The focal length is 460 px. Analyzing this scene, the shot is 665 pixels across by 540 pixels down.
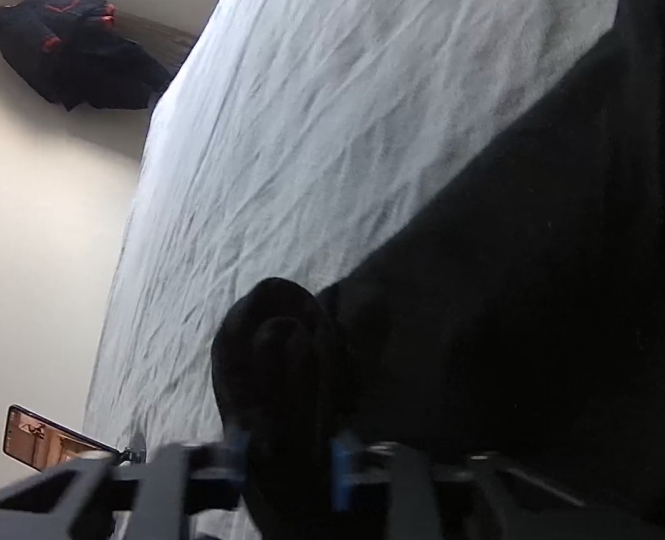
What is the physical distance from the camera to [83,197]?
2.07 meters

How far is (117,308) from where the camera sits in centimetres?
111.4

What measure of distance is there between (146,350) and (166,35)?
2.38 metres

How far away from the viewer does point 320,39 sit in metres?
0.36

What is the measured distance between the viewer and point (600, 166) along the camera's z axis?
111mm

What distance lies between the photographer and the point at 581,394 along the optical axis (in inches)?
4.06

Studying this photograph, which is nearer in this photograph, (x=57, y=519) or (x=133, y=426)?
(x=57, y=519)

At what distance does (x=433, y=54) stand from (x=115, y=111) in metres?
2.64

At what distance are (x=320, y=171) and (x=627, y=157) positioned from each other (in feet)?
0.66

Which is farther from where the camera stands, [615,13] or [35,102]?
[35,102]

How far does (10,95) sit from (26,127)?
296 mm

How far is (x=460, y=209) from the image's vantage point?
159mm

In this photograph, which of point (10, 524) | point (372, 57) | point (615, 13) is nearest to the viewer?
point (10, 524)

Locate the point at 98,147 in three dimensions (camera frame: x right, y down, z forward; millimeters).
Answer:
(-1247, -694, 2237)

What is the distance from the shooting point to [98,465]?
7.5 cm

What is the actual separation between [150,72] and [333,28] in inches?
89.51

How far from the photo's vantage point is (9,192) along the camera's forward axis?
1.85 m

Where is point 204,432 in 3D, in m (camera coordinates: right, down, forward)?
(-0.097, 0.124, 0.331)

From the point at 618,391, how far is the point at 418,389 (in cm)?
6.4

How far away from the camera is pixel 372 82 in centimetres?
25.6

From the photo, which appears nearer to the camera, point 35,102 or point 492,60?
point 492,60

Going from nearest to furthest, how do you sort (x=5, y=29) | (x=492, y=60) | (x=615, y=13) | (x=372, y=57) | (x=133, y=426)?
(x=615, y=13)
(x=492, y=60)
(x=372, y=57)
(x=133, y=426)
(x=5, y=29)

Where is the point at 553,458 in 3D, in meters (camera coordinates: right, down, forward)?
(0.059, 0.047, 0.104)
